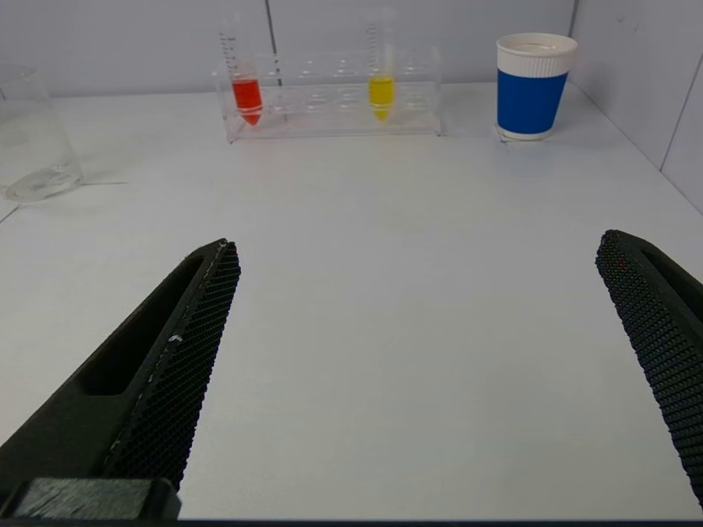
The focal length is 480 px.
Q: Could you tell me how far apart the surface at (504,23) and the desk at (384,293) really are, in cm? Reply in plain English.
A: My estimate is 48.3 cm.
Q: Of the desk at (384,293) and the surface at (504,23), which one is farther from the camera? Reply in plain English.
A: Probably the surface at (504,23).
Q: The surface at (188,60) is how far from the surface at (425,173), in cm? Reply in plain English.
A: 41.3 cm or so.
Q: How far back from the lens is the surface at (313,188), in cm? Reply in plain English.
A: Close to 44.3 cm.
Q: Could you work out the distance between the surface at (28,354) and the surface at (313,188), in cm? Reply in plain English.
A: Straight line: 24.9 cm.
